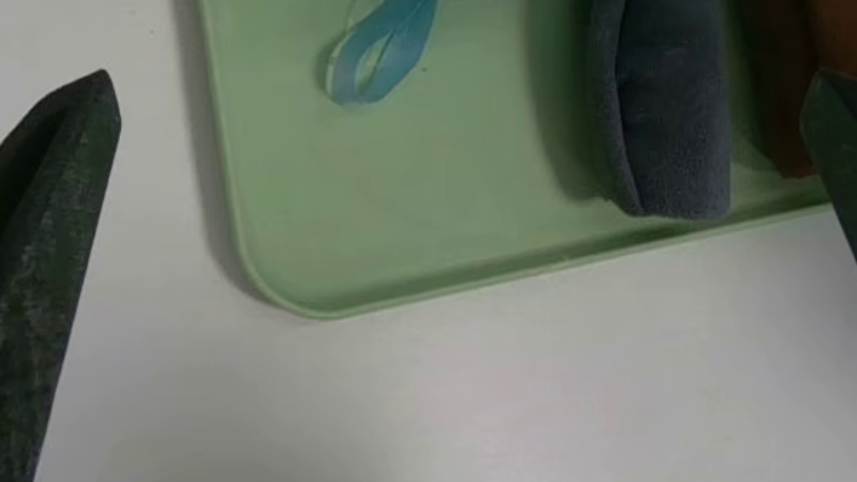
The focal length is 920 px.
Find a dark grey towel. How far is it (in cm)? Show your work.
Position in the image: (655, 23)
Edges: (590, 71), (723, 60)
Size in pixels = √((723 - 590)² + (71 - 60)²) = 133 px
Actual size ≈ 5.1 cm
Depth = focal length × actual size / size in pixels = 920 × 5.1 / 133 = 35.3 cm
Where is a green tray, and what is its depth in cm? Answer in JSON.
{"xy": [415, 197], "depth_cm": 35.5}
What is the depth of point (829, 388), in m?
0.43
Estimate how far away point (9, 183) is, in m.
0.10
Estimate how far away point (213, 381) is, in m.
0.32
